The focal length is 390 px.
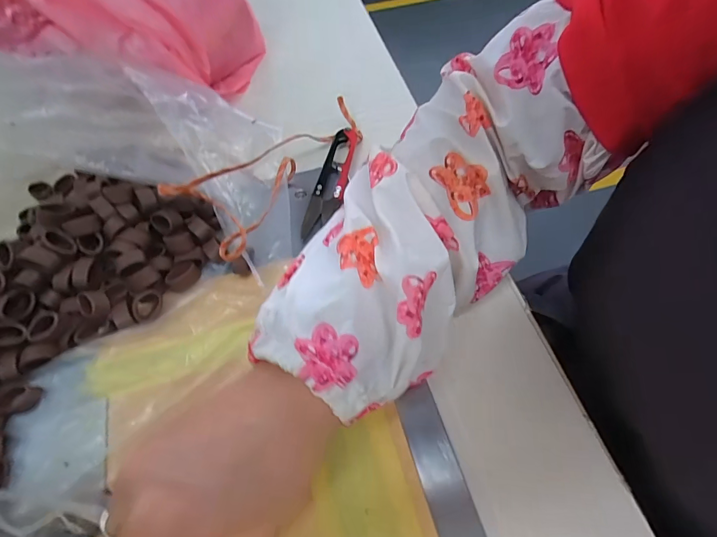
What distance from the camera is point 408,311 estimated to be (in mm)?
164

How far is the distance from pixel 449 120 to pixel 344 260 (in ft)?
0.33

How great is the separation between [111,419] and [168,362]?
0.04 metres

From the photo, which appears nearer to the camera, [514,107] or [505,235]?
[514,107]

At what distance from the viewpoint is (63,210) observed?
9.80 inches

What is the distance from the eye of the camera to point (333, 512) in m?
0.19

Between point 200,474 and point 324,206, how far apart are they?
0.19m

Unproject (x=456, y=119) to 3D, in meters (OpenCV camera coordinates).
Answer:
(0.053, -0.080, 0.209)

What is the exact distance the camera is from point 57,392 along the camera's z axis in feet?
0.73

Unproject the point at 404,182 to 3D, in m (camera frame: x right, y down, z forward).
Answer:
(0.022, -0.041, 0.186)

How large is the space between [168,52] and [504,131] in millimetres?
252

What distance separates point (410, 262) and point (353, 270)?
0.084 feet

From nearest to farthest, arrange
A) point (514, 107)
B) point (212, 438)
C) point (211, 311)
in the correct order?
point (212, 438) → point (514, 107) → point (211, 311)

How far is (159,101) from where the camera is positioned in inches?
10.13

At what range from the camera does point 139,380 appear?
0.736 ft

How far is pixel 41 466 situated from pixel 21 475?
10 millimetres

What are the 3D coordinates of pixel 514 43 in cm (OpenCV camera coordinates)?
(7.7, -11.1, 19.0)

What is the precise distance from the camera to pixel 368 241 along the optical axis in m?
0.19

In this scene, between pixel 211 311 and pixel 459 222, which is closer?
pixel 459 222

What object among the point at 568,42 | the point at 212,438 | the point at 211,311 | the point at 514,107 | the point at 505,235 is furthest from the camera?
the point at 211,311

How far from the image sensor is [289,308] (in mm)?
173

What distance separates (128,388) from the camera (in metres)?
0.22

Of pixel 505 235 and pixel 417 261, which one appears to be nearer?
pixel 417 261
